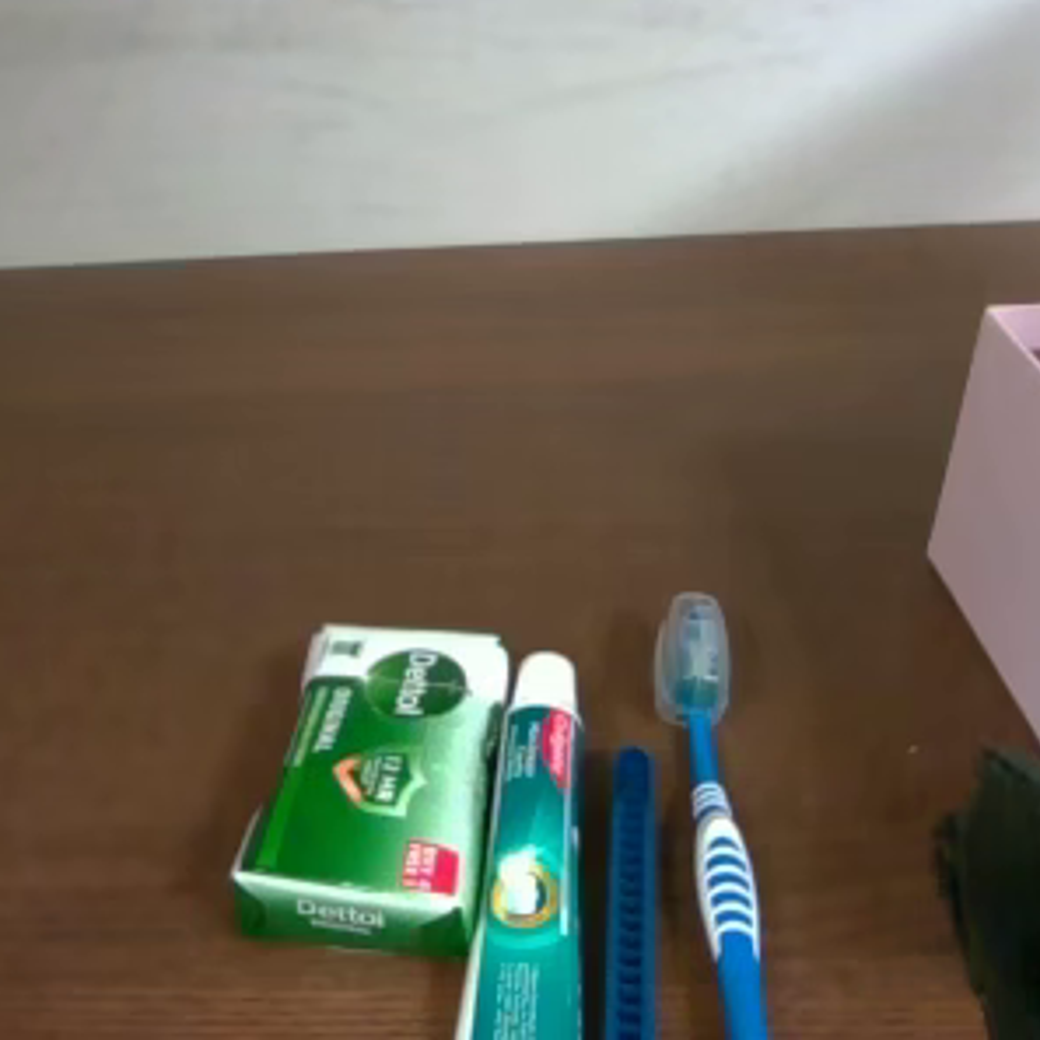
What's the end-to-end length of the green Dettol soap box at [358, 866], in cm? around 8.4 cm
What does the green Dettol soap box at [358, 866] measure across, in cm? around 5.1 cm
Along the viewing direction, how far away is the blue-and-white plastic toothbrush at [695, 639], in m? around 0.325 m
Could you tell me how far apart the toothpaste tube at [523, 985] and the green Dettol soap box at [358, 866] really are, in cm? around 4.4 cm
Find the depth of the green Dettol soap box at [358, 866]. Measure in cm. around 26.1 cm
